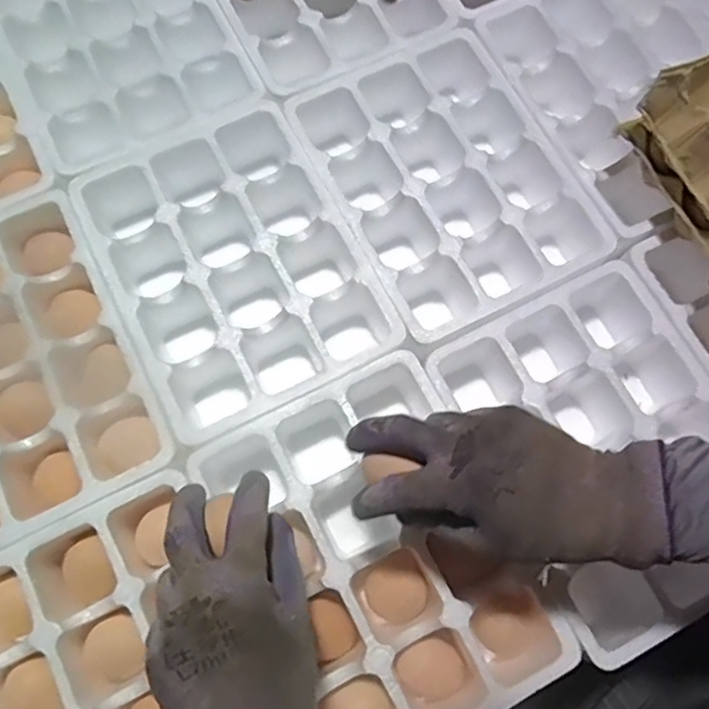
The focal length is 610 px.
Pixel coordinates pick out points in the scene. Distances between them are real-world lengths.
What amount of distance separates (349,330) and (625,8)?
38.4 centimetres

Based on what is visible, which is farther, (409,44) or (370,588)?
(409,44)

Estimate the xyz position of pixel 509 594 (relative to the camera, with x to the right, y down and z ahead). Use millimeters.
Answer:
(107, 165, 418)

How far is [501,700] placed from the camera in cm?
39.0

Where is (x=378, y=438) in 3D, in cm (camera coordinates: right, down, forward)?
(1.4, 5.0, 35.8)

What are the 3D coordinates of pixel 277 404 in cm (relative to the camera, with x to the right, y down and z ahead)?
(-5.7, 3.7, 44.5)

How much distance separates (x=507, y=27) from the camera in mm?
561

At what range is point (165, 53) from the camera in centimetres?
53.3

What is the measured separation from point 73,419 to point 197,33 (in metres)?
0.353

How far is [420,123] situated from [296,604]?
391mm

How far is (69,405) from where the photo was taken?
0.436 meters

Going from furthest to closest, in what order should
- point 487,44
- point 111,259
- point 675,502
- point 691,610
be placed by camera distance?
point 487,44
point 111,259
point 691,610
point 675,502

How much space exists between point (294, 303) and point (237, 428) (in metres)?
0.103

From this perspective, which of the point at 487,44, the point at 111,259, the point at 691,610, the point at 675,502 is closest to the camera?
the point at 675,502

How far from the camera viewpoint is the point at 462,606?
1.319ft

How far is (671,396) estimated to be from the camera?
0.492 metres

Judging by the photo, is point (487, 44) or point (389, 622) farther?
point (487, 44)

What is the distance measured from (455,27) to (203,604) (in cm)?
50.6

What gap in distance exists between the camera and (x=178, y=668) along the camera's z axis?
29.0 cm

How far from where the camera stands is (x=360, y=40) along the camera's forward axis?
0.544 meters

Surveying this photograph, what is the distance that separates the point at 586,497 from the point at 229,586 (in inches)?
7.18

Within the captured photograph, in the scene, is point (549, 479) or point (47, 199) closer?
point (549, 479)

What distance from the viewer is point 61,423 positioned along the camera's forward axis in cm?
43.2
